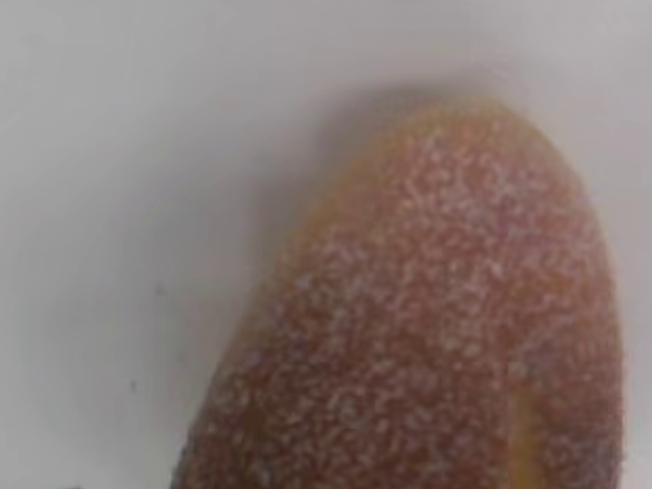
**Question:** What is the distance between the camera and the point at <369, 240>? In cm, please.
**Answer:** 12.3 centimeters.

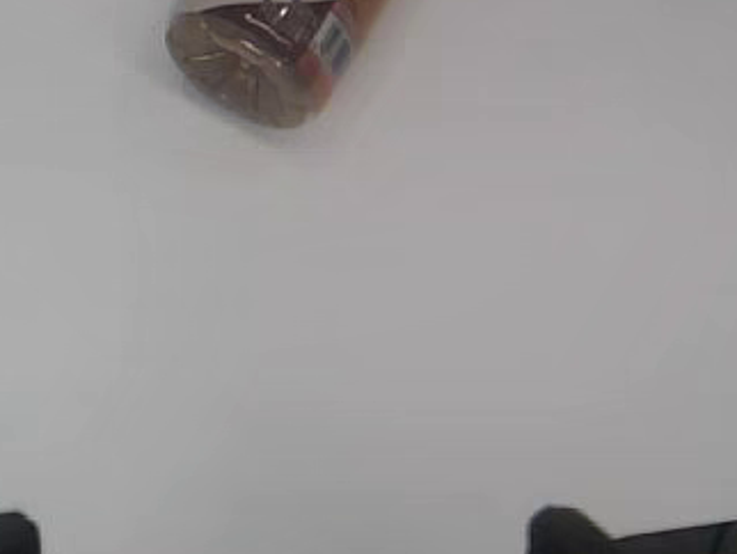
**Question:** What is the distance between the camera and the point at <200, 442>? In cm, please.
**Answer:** 36.1 centimeters.

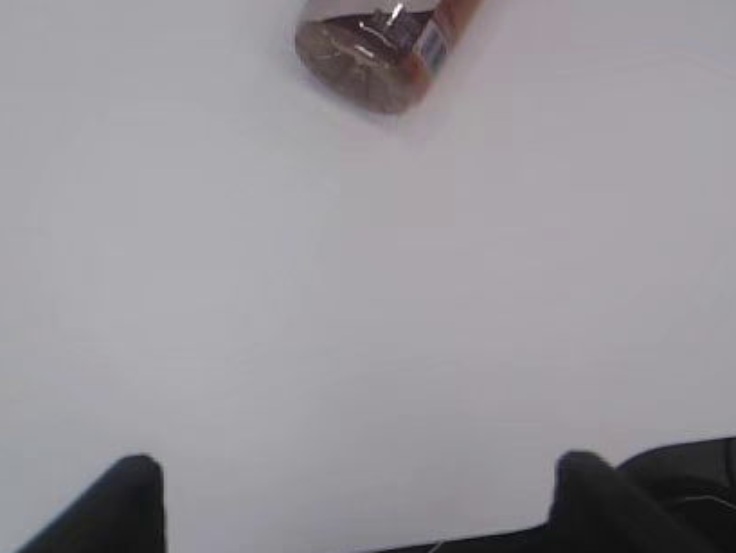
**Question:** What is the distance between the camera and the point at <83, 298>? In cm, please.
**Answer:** 35.5 centimeters.

